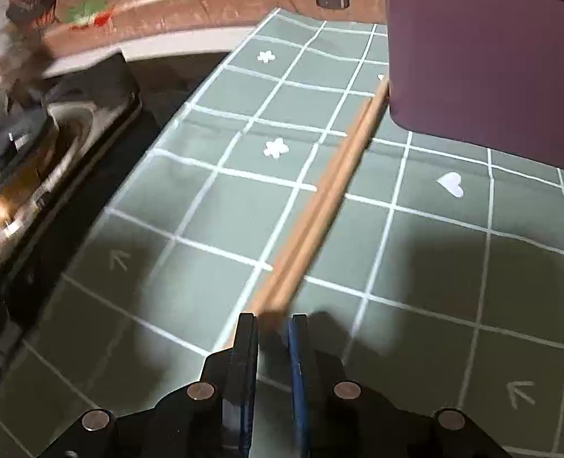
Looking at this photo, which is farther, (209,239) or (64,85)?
(64,85)

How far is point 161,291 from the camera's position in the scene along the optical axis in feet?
0.508

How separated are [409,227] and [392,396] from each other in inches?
3.01

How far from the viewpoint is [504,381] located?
103 millimetres

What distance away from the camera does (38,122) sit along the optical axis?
22.4 cm

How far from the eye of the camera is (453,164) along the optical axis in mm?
169

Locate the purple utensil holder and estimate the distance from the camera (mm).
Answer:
(525,80), 128 mm

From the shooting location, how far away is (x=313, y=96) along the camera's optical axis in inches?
8.87

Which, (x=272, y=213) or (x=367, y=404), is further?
(x=272, y=213)

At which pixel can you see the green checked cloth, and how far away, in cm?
[468, 303], 12.6 cm

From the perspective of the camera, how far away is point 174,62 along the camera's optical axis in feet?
0.978

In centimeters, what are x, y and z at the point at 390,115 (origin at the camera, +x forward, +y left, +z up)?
(20.0, -6.8, 7.1)

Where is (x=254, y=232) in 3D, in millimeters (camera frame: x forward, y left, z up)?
(166, 13, -2)

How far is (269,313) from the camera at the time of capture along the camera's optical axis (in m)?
0.137

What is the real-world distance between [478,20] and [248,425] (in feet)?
0.586

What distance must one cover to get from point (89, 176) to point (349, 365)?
20.5cm

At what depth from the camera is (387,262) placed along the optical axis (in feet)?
0.474

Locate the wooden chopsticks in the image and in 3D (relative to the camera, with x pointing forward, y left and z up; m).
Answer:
(317, 203), at (0.164, -0.017, 0.012)

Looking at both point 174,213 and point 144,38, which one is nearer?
point 174,213

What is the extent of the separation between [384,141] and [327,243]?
7.5 centimetres
